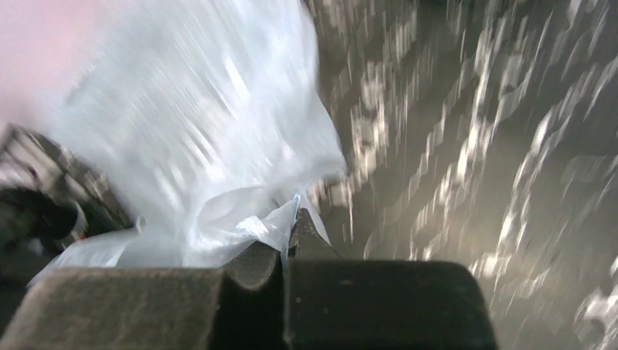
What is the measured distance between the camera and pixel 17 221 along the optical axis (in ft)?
1.263

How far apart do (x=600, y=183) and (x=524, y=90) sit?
11.9cm

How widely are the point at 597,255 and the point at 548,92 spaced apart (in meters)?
0.172

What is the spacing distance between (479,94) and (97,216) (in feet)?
1.838

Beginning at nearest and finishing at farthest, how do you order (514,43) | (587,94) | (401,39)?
(587,94), (514,43), (401,39)

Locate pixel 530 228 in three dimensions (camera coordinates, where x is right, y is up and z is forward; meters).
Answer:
(0.215, -0.049, 0.305)

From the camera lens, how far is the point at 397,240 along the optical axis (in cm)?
34.2

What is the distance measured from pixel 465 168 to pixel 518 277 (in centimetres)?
11.7

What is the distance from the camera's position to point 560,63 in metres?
0.343

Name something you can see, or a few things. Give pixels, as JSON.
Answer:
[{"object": "bag", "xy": [203, 131]}]

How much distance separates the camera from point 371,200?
1.196 ft

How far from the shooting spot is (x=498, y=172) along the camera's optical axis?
1.083 ft

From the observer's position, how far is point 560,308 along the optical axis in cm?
27.9

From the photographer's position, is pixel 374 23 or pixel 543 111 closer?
pixel 543 111

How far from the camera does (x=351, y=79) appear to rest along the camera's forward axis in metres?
0.425

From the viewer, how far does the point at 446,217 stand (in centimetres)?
33.3

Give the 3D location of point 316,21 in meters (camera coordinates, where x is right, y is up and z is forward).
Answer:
(0.011, 0.238, 0.478)

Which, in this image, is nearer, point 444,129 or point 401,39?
point 444,129
